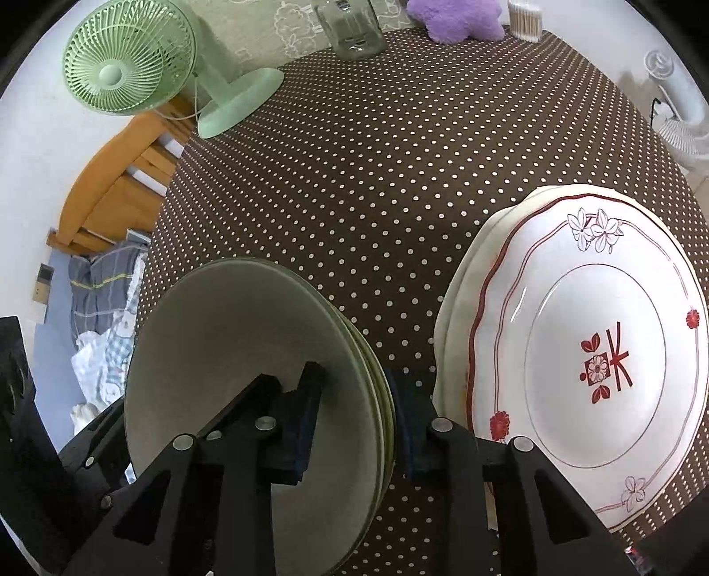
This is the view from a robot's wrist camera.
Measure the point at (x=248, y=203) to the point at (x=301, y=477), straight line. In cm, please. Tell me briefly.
The distance is about 24.9 centimeters.
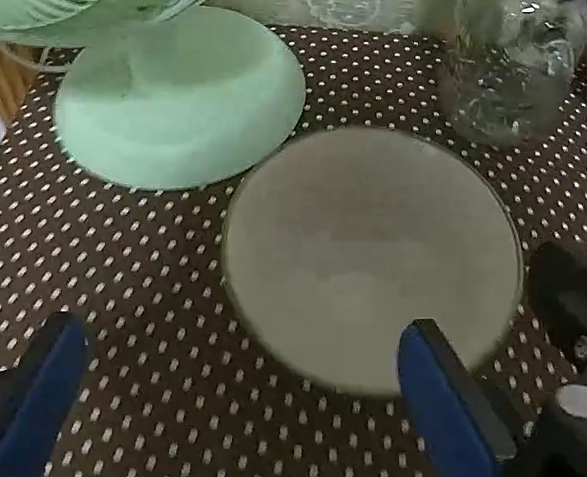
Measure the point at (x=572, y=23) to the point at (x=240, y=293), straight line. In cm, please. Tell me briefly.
The distance is about 22.2 centimeters.
